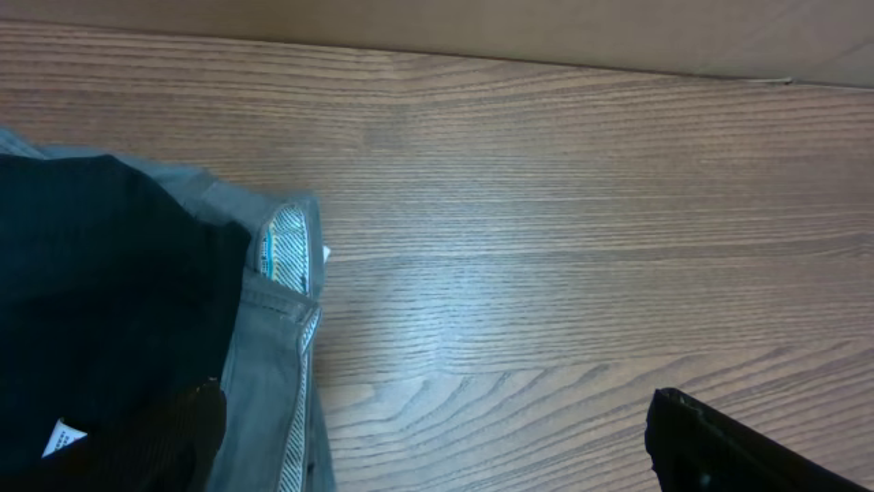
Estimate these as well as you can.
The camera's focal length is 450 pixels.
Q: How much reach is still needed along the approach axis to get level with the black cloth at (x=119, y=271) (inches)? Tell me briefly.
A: Roughly 3.2 in.
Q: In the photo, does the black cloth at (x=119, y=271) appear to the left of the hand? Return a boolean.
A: True
